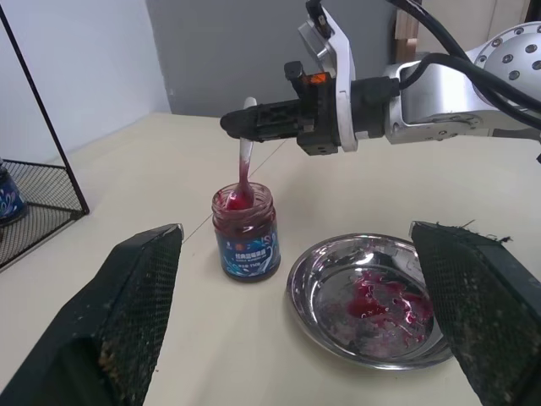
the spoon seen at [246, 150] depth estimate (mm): 277
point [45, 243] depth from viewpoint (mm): 395
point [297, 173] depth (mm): 498
